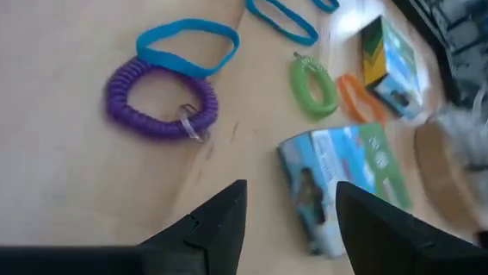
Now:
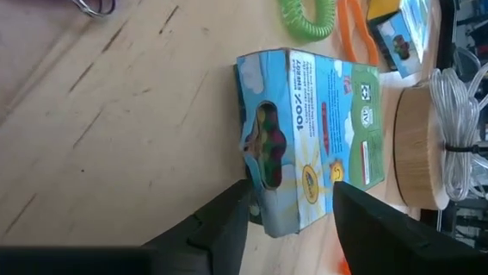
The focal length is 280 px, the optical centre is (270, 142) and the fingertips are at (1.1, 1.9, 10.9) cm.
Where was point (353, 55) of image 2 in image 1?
[360, 115]
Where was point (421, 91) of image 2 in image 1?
[432, 126]
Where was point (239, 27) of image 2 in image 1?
[275, 122]
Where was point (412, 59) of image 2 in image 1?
[412, 104]
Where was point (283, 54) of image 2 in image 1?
[307, 135]
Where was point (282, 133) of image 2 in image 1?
[319, 185]
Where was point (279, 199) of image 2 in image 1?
[327, 230]
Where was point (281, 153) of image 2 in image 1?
[321, 199]
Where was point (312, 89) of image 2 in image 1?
[332, 151]
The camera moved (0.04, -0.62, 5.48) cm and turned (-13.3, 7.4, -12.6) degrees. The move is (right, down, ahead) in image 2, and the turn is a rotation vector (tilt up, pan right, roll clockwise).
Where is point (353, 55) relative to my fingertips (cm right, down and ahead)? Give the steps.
Same point in image 1: (360, 115)
Lens distortion: small
Corrected for the turn = (360, 115) rotated by (13.3, -7.4, 12.6) degrees = (335, 66)
Parallax in x = 335 - 353 = -18 px
Pixels from centre = 335 - 270 = 65 px
Depth = (focal length * move right - pixels from centre * move ahead) / parallax = (280 * 0.04 - 65 * 5.48) / (-18) = (11.2 - 356.2) / (-18) = -345 / (-18) = 19.2 cm
Right of the camera = (x - centre x) * depth / focal length = (353 - 270) * 19.2 / 280 = 5.7 cm
Down from the camera = (y - centre y) * depth / focal length = (55 - 142) * 19.2 / 280 = -6.0 cm
From the fingertips = (right, down, depth) - fingertips = (5.7, -6.0, 19.2) - (1.1, 1.9, 10.9) = (4.6, -7.9, 8.3) cm
Would the fingertips close on that exact spot? no
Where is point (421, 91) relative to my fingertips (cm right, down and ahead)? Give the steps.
Same point in image 1: (432, 126)
Lens distortion: small
Corrected for the turn = (432, 126) rotated by (13.3, -7.4, 12.6) degrees = (397, 94)
Parallax in x = 397 - 421 = -24 px
Pixels from centre = 397 - 270 = 127 px
Depth = (focal length * move right - pixels from centre * move ahead) / parallax = (280 * 0.04 - 127 * 5.48) / (-24) = (11.2 - 695.96) / (-24) = -684.76 / (-24) = 28.5 cm
Right of the camera = (x - centre x) * depth / focal length = (421 - 270) * 28.5 / 280 = 15.4 cm
Down from the camera = (y - centre y) * depth / focal length = (91 - 142) * 28.5 / 280 = -5.2 cm
From the fingertips = (right, down, depth) - fingertips = (15.4, -5.2, 28.5) - (1.1, 1.9, 10.9) = (14.3, -7.1, 17.6) cm
Would the fingertips close on that exact spot? no
